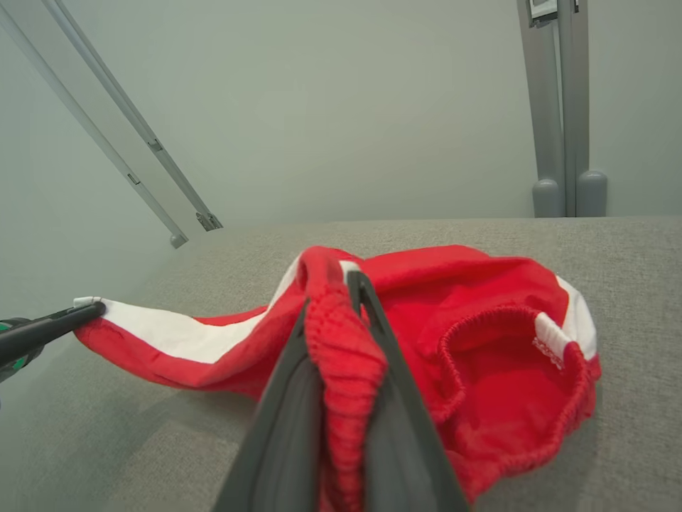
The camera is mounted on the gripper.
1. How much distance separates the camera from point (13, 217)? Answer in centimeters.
Roughly 69.3 cm.
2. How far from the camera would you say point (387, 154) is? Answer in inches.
It's about 24.8 in away.
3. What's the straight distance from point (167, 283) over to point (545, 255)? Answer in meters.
I get 0.469 m.
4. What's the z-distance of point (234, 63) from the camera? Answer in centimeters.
Estimated at 64.1 cm.
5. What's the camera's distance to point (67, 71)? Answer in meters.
Its depth is about 0.763 m.
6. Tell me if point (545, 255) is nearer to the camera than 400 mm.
yes
